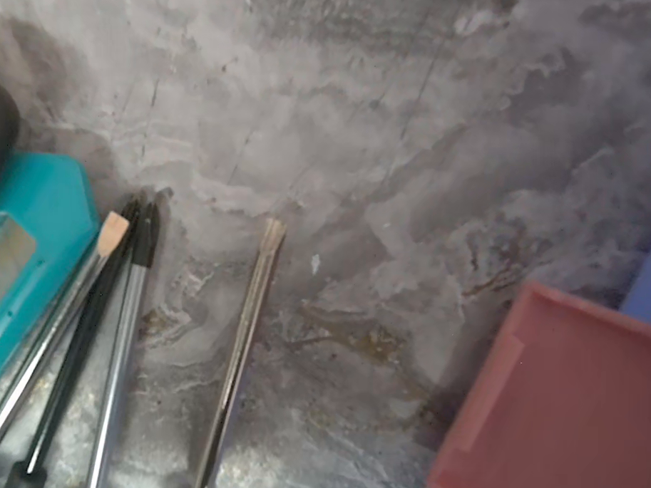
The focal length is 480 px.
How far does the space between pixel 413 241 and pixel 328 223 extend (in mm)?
20

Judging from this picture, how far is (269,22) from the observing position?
0.104 metres

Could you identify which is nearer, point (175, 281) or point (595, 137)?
point (175, 281)

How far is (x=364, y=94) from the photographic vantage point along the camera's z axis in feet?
0.364

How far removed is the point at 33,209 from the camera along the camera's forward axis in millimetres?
85

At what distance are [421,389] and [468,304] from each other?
0.022 m

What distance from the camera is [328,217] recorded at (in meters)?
0.112

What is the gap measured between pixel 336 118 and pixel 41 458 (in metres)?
0.100

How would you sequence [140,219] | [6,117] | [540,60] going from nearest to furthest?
[6,117] → [140,219] → [540,60]

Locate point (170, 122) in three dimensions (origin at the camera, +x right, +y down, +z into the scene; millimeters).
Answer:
(-34, -25, 101)

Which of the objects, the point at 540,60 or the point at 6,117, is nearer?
the point at 6,117

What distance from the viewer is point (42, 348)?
9.3cm

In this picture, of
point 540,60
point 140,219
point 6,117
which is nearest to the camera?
point 6,117

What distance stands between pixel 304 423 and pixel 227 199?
0.179 feet

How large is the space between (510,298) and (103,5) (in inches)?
4.27

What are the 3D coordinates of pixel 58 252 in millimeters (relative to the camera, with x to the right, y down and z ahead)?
(-53, 1, 86)

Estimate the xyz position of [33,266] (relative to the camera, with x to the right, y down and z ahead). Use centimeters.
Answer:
(-5.8, 0.4, 8.5)

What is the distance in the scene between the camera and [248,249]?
10.9 cm

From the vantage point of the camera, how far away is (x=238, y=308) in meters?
0.110

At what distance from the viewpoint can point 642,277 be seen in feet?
0.413

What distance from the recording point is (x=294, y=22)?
10.5 centimetres

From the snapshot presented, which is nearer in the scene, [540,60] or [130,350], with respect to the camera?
[130,350]

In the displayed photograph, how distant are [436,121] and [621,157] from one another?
40 millimetres
